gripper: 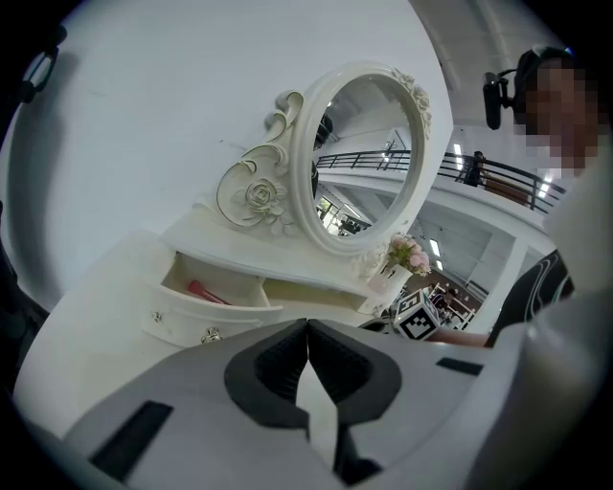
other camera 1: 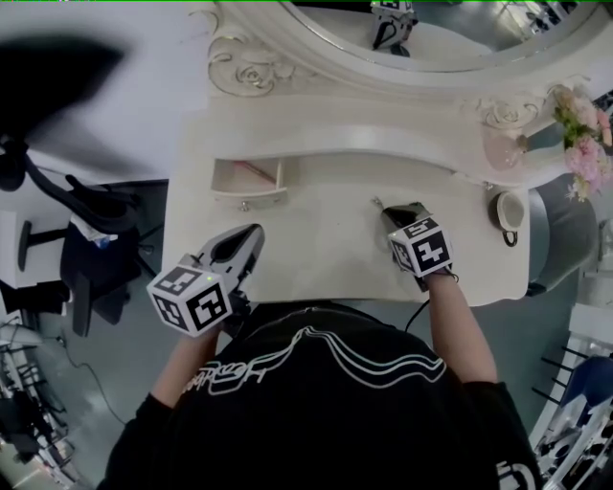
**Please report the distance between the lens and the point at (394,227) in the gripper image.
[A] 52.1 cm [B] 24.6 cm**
[A] 52.1 cm

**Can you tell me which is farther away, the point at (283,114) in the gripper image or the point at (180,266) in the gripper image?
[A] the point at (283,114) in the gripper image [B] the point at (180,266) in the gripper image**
[A] the point at (283,114) in the gripper image

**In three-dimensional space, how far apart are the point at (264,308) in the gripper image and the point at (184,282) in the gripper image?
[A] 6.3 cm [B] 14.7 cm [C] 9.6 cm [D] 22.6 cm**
[B] 14.7 cm

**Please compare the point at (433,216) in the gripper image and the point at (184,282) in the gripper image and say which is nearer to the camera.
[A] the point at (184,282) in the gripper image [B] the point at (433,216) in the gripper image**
[A] the point at (184,282) in the gripper image

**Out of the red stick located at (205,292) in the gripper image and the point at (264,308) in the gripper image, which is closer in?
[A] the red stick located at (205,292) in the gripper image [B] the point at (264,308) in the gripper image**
[B] the point at (264,308) in the gripper image

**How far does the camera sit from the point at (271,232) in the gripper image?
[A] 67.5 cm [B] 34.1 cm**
[B] 34.1 cm

